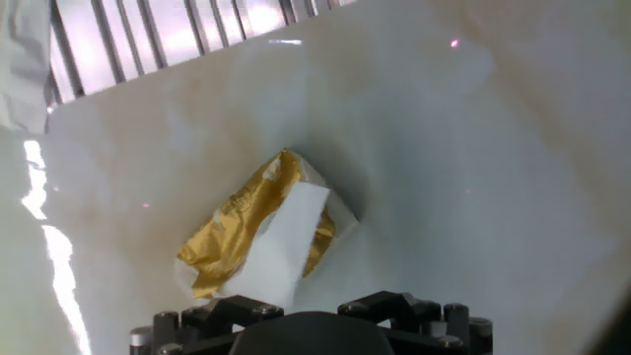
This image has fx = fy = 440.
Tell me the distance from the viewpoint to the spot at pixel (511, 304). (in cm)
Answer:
38.6 cm.
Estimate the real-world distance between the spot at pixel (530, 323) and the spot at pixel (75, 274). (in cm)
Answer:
40.7 cm.
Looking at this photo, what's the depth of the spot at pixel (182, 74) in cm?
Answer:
39.4 cm.
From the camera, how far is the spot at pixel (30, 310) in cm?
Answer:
41.3 cm.
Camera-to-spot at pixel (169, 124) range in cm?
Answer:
39.7 cm.
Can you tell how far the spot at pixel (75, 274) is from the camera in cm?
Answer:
40.9 cm.
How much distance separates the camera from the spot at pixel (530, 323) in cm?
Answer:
38.5 cm.
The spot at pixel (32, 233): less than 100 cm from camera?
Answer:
Yes.
